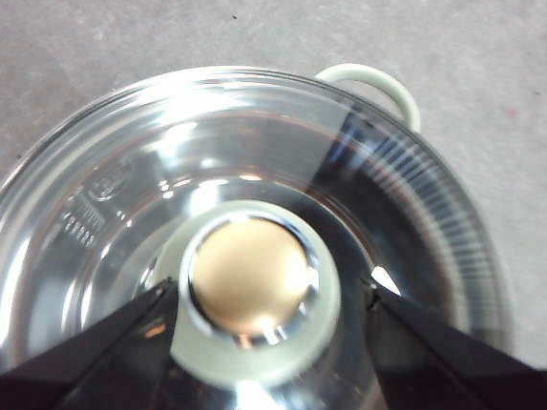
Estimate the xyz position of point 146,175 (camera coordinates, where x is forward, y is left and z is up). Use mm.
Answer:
(237, 70, 16)

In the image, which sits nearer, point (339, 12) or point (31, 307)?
point (31, 307)

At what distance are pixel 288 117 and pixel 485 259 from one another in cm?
12.6

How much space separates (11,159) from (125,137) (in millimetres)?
187

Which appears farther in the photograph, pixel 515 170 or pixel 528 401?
pixel 515 170

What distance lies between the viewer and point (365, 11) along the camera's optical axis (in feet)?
1.424

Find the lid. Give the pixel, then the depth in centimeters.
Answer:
[128, 193], 23.6 centimeters

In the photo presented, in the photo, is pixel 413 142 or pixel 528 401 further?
pixel 413 142

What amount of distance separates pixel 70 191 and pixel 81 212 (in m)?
0.015

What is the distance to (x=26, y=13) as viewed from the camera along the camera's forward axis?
1.289 feet

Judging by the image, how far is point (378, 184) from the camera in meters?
0.253

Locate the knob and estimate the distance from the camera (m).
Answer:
(246, 372), 0.153 m

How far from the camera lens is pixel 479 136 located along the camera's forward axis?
39.8 cm

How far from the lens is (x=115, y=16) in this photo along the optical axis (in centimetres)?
40.2

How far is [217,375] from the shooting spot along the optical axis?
0.501 feet

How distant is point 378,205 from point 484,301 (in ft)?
0.255

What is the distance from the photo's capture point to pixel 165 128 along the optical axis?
0.227 m

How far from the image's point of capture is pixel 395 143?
0.241 meters

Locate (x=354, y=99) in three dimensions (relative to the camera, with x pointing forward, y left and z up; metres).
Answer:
(0.241, -0.045, 0.059)
